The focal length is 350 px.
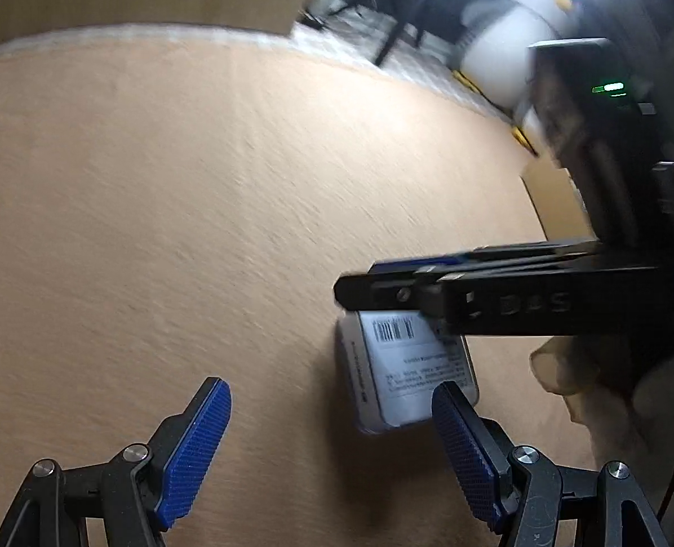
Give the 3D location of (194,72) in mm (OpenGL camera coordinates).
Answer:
(-124, 176, -245)

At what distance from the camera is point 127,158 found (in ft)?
0.603

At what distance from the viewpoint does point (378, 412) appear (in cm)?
13.2

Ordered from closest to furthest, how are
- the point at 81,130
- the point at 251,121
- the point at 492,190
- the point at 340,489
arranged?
the point at 340,489 < the point at 81,130 < the point at 251,121 < the point at 492,190

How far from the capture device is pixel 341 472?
155 mm

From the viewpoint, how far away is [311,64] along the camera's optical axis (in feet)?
1.062

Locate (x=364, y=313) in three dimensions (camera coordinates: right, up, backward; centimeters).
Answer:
(1.1, -1.7, -14.2)

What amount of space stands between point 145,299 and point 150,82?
0.627 feet

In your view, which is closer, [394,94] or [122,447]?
[122,447]

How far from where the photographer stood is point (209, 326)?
16.3 cm

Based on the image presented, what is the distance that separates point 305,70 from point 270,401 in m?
0.314

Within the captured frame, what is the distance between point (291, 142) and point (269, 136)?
0.058 ft

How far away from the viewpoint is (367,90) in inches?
13.39

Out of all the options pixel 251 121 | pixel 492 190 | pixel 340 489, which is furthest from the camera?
pixel 492 190

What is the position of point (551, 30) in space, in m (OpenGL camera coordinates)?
(0.364, 0.415, -0.389)

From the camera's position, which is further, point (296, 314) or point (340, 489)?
point (296, 314)

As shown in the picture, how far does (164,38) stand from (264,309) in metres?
0.306

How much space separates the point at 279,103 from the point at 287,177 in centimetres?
8.9

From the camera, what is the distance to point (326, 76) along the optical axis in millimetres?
323

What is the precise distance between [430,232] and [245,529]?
236 mm

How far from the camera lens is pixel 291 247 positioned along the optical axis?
0.205 meters

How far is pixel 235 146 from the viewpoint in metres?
0.224

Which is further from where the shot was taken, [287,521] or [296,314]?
[296,314]
